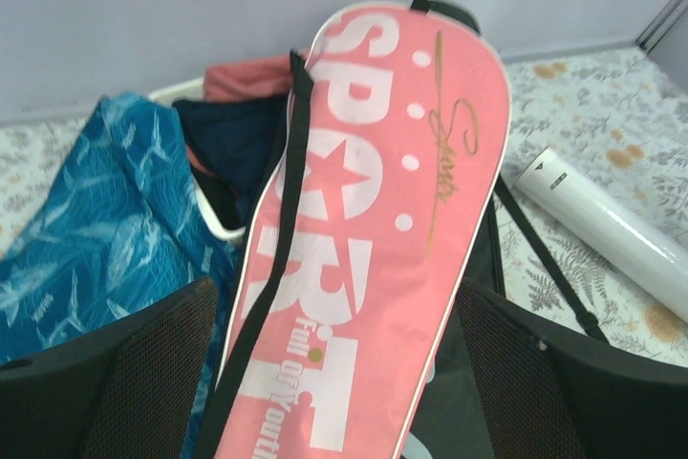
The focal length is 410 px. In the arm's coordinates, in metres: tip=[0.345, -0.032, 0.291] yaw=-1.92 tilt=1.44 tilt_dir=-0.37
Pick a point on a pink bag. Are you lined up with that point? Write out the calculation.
Pink bag: pixel (376, 195)
Spot straight below the gripper: (306, 395)
Offset right in the picture ≈ 0.053 m
Offset up in the picture ≈ 0.169 m
Picture right, in the arm's axes = (cos(yaw), sin(yaw)) = (cos(-1.92), sin(-1.92)) = (-0.342, -0.940)
Picture up, in the arm's axes = (-sin(yaw), cos(yaw)) = (0.940, -0.342)
Move = offset right × picture right + offset up × picture up = 0.053 × (-0.342, -0.940) + 0.169 × (0.940, -0.342) = (0.141, -0.108) m
Target = tip + move = (0.345, -0.032) + (0.141, -0.108) = (0.486, -0.140) m
Length of the move = √(0.141² + (-0.108)²) = 0.178 m
Lined up (within 0.02 m)? 0.178 ≥ 0.02, so no
